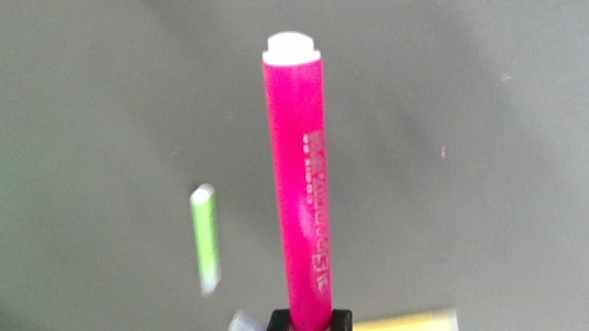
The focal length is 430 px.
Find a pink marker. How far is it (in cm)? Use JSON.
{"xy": [290, 60], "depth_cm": 10.3}
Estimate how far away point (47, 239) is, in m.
0.474
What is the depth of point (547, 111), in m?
0.313
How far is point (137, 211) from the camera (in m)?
0.429
